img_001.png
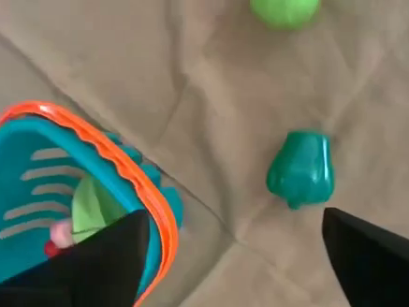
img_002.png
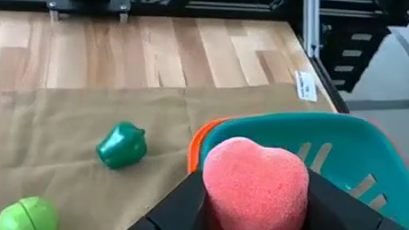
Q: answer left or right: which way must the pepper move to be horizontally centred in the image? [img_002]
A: right
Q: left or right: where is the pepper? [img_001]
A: right
